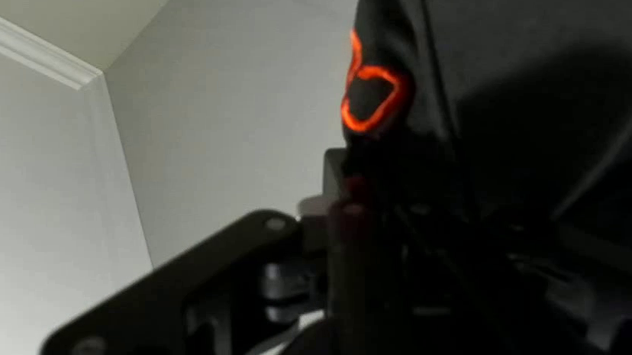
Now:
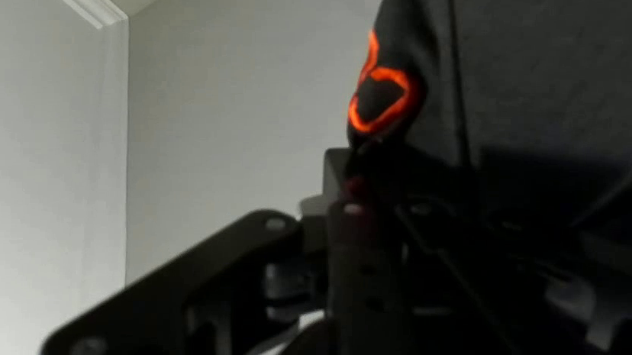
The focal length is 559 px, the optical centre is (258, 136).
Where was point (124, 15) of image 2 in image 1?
[98, 71]
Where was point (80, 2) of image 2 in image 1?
[55, 67]
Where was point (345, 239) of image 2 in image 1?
on the gripper
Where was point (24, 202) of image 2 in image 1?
[49, 263]
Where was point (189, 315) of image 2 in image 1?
on the gripper
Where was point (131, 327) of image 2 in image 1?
on the gripper
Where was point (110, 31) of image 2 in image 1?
[89, 88]
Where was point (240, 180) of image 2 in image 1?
[246, 194]
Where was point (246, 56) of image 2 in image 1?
[223, 80]
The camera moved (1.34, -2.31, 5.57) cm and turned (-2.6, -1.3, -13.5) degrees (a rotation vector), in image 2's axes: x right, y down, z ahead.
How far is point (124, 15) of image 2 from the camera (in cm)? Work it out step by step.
Match in image 1: (98, 71)
Lens distortion: small
Without the rotation = (98, 71) rotated by (2.6, 1.3, 13.5) degrees = (133, 12)
Disparity in x = 133 - 124 = 9 px, too small to triangulate
Depth ~ 146.3 cm
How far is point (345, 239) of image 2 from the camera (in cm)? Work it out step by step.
Match in image 1: it moves with the camera, so can't triangulate
Depth ~ 11.1 cm
